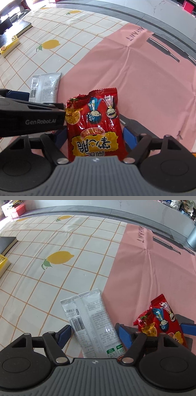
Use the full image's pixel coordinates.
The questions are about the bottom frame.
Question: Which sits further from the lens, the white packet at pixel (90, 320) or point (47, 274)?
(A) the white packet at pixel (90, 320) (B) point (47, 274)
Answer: (B) point (47, 274)

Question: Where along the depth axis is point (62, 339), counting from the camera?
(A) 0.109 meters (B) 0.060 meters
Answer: (A) 0.109 meters

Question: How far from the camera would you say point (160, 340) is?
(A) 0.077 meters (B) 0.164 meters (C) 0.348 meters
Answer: (A) 0.077 meters

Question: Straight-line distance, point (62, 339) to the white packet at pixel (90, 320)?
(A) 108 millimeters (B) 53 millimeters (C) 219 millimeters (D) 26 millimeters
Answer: (B) 53 millimeters

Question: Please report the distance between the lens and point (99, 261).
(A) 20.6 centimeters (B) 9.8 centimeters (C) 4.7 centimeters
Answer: (A) 20.6 centimeters

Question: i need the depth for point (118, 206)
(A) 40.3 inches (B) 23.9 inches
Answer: (A) 40.3 inches

